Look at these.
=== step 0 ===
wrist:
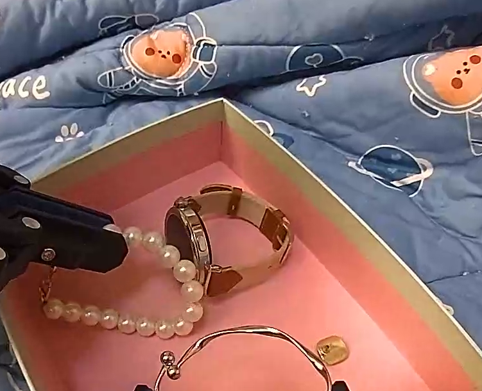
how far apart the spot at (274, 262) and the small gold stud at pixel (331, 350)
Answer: 5.1 centimeters
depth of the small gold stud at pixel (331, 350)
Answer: 17.2 centimeters
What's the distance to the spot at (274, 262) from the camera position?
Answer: 18.9 centimeters
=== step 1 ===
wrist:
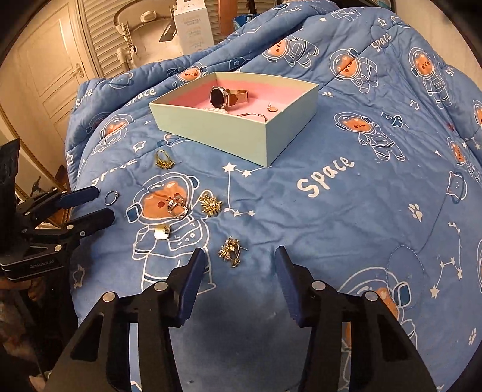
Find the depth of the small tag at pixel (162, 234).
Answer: 13.8 centimeters
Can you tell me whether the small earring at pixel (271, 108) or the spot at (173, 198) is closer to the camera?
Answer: the spot at (173, 198)
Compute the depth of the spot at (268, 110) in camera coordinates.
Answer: 24.9 centimeters
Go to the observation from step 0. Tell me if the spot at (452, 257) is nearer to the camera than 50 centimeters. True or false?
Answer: true
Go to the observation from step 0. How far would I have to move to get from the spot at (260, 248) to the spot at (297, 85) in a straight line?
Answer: 12.7 centimeters
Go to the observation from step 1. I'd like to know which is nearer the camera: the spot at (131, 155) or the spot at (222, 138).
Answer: the spot at (222, 138)
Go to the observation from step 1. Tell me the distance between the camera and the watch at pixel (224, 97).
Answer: 24.0 centimeters
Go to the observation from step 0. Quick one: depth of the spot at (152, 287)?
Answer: 18.9 centimeters
